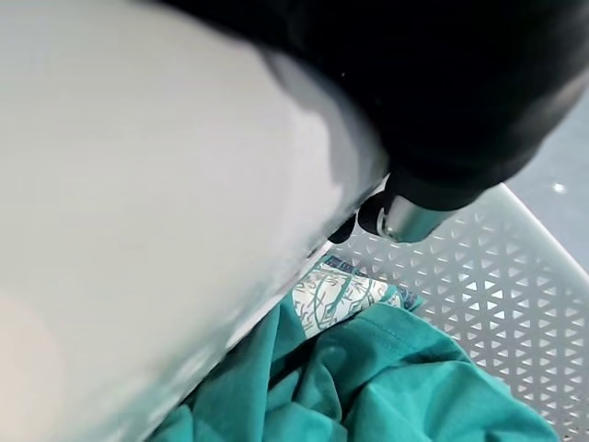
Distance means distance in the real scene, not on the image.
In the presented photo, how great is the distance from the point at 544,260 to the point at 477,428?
0.370ft

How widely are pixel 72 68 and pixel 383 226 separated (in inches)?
3.20

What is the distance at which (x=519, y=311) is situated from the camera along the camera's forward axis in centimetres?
18.9

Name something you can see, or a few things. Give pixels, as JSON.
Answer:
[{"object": "teal cloth", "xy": [368, 388]}]

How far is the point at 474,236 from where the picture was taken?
0.633 ft

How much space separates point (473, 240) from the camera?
19.3 cm

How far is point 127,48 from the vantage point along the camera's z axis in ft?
0.136

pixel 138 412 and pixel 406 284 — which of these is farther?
pixel 406 284

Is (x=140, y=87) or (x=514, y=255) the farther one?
(x=514, y=255)

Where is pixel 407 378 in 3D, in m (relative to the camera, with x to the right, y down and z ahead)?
(0.051, 0.067, 0.138)

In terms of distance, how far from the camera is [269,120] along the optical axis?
55 millimetres

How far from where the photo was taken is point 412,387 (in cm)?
13.5

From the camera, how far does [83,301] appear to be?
45mm

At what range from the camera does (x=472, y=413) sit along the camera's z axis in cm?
13.4

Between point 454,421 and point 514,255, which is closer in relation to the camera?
point 454,421

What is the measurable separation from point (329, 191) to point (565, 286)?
19.4 centimetres

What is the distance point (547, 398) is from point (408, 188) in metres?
0.214

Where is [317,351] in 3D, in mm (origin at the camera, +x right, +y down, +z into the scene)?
(8, 57, 143)
